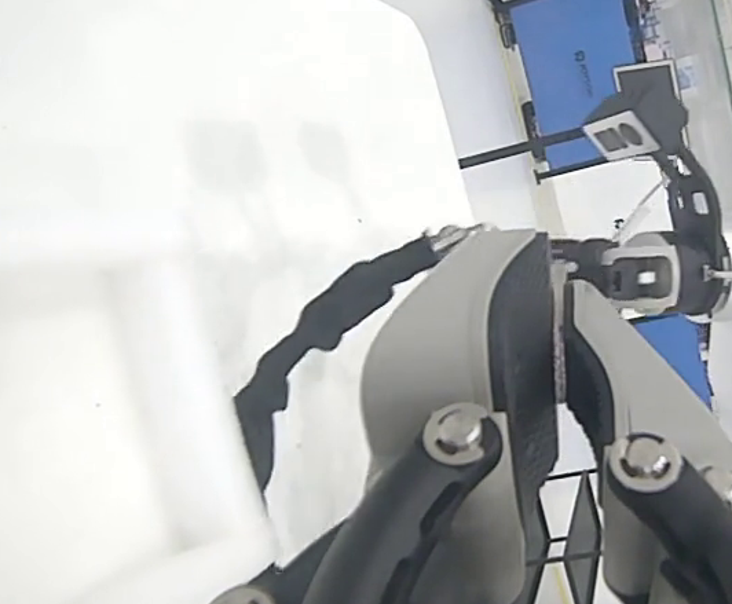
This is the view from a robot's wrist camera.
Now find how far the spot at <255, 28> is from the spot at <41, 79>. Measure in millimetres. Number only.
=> 202
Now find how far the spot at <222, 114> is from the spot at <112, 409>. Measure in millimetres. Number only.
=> 208
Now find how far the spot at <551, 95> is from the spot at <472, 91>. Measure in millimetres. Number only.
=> 881
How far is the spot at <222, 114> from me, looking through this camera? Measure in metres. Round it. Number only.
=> 0.43
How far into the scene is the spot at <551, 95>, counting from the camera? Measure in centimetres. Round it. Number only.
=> 435
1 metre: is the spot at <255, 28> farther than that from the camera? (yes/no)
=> No.
